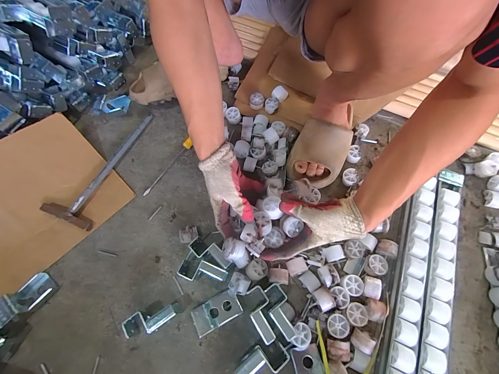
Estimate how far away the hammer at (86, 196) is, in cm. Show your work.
Opposite edges: (41, 210), (152, 116)
Actual size across the line of sight ≈ 32.7 cm
Size in the image = √((152 − 41)² + (210 − 116)²) = 145 px
Focal length ≈ 240 px
Depth = focal length × actual size ÷ size in the image = 240 × 32.7 ÷ 145 = 54.1 cm
